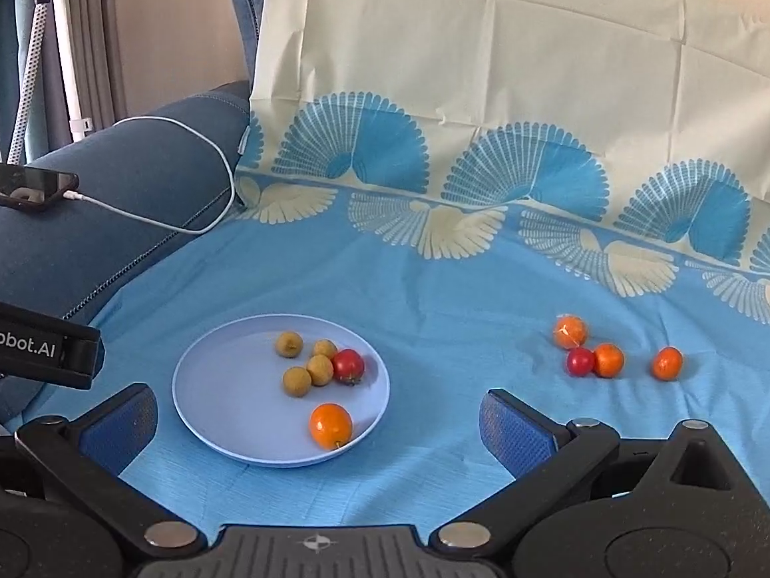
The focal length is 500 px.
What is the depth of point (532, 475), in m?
0.072
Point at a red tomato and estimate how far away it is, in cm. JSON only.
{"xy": [348, 365], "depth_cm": 45.8}
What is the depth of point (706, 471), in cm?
6.7
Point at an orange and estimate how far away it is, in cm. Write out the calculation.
Position in the image: (331, 423)
Endpoints: (324, 403), (337, 448)
Size in pixels = sqrt((337 - 324)^2 + (448 - 403)^2) = 47 px
Actual size: about 3.9 cm
Distance = focal length * actual size / size in pixels = 500 * 3.9 / 47 = 41.5 cm
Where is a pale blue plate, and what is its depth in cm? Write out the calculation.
Position in the image: (225, 400)
Endpoints: (172, 390), (390, 390)
Size in pixels = 390 - 172 = 218 px
Actual size: about 19.5 cm
Distance = focal length * actual size / size in pixels = 500 * 19.5 / 218 = 44.7 cm
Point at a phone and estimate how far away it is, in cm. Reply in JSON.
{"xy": [15, 187], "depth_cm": 46.6}
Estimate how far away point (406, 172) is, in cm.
78.4
